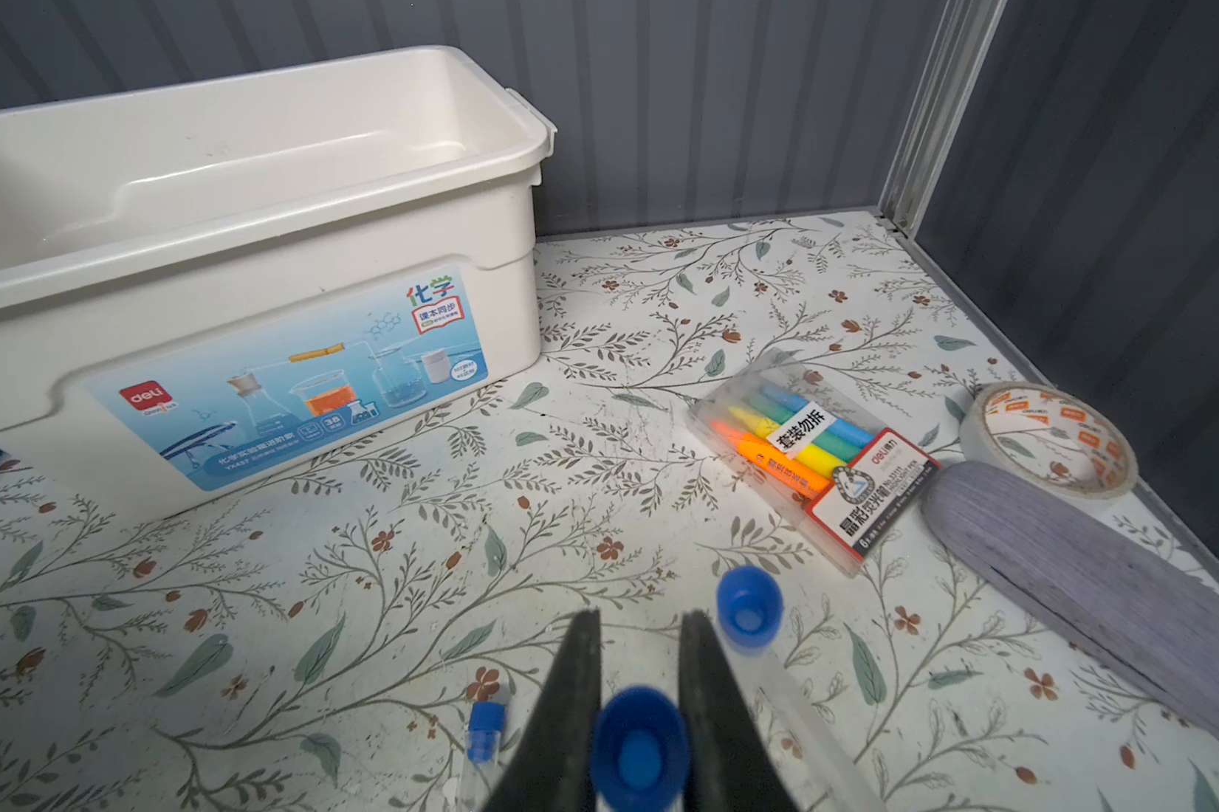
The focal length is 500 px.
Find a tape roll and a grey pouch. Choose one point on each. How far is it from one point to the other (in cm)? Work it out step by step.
Tape roll: pixel (1031, 429), depth ~ 35.5 cm
Grey pouch: pixel (1178, 641), depth ~ 22.6 cm
Gap in the image plane ~ 8.0 cm
Depth gap = 35.5 - 22.6 = 12.9 cm
Straight-line distance = sqrt(gap in the image plane**2 + depth gap**2) = sqrt(8.0**2 + 12.9**2) = 15.2 cm
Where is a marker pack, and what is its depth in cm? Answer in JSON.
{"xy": [833, 469], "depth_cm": 31.3}
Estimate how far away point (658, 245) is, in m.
0.524
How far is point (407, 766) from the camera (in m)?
0.228
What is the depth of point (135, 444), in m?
0.267
